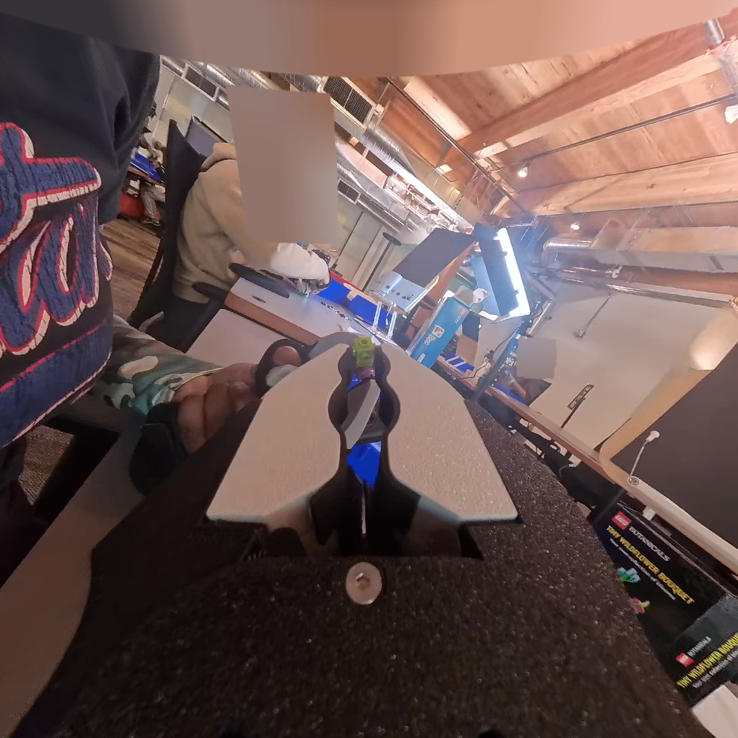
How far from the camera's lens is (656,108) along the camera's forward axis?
264.7cm

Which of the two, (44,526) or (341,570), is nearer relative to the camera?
(341,570)

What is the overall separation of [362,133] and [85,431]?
16.348 ft

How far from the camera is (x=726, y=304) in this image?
3.747 meters

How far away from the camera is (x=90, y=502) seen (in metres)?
0.192

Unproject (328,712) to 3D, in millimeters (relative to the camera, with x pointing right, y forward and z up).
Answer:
(-5, 38, -42)

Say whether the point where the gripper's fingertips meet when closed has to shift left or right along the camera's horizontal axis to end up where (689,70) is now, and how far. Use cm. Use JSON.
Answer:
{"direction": "right", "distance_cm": 201.8}

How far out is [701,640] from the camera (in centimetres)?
30.3

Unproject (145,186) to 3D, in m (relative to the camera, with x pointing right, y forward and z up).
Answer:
(-2.860, 3.969, 2.338)

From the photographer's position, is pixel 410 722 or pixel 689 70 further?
pixel 689 70

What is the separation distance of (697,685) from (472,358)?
2.894 meters

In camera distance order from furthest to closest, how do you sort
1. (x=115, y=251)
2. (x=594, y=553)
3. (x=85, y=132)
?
(x=115, y=251), (x=85, y=132), (x=594, y=553)

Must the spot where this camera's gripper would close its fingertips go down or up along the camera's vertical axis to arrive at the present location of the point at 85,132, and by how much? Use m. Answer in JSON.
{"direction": "up", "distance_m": 0.111}

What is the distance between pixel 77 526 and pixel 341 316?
1192 millimetres

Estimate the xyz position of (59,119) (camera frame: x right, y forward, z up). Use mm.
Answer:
(-141, 141, 114)

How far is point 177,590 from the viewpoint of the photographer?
0.171 feet

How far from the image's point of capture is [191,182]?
2.878 feet

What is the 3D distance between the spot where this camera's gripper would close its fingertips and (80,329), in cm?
15.1

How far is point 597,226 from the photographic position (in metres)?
4.172

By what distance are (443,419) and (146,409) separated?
0.743 ft

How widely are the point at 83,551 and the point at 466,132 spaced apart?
18.329ft

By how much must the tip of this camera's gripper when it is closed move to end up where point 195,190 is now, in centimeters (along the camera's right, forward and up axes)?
(-47.1, 69.8, 47.7)

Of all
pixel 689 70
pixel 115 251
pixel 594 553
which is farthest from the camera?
pixel 115 251

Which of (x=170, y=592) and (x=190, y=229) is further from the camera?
(x=190, y=229)

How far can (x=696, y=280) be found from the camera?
3.959 meters

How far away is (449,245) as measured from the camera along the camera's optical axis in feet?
4.509

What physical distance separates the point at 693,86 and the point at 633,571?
149.10 inches
